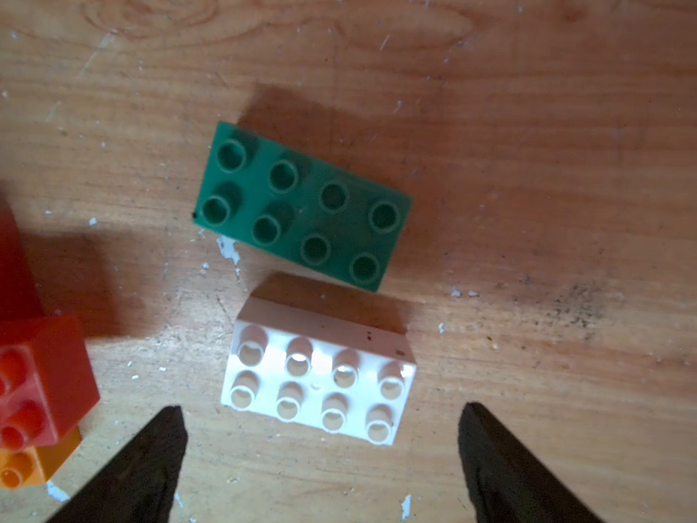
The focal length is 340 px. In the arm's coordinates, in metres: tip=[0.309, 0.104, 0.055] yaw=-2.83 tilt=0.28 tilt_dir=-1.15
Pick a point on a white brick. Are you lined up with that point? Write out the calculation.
White brick: at (322, 380)
Spot straight below the gripper: (328, 375)
Gap right in the image ~ -0.002 m
Gap up in the image ~ -0.004 m
Image right, in the arm's axes = (cos(yaw), sin(yaw)) = (cos(-2.83), sin(-2.83)) = (-0.952, -0.307)
Image up, in the arm's axes = (-sin(yaw), cos(yaw)) = (0.307, -0.952)
Move = gap right * image right + gap up * image up = -0.002 * (-0.952, -0.307) + (-0.004) * (0.307, -0.952) = (0.001, 0.004) m
New position = tip + move = (0.309, 0.104) + (0.001, 0.004) = (0.310, 0.108) m
Length of the move = sqrt(0.001**2 + 0.004**2) = 0.004 m
Lined up (within 0.02 m)? 0.004 < 0.02, so yes
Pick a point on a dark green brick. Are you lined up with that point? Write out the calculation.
Dark green brick: at (303, 208)
Spot straight below the gripper: (328, 375)
Gap right in the image ~ -0.009 m
Gap up in the image ~ 0.054 m
Image right, in the arm's axes = (cos(yaw), sin(yaw)) = (cos(-2.83), sin(-2.83)) = (-0.952, -0.307)
Image up, in the arm's axes = (-sin(yaw), cos(yaw)) = (0.307, -0.952)
Move = gap right * image right + gap up * image up = -0.009 * (-0.952, -0.307) + 0.054 * (0.307, -0.952) = (0.025, -0.049) m
New position = tip + move = (0.309, 0.104) + (0.025, -0.049) = (0.334, 0.055) m
Length of the move = sqrt(0.025**2 + (-0.049)**2) = 0.055 m
Lined up (within 0.02 m)? 0.055 >= 0.02, so no
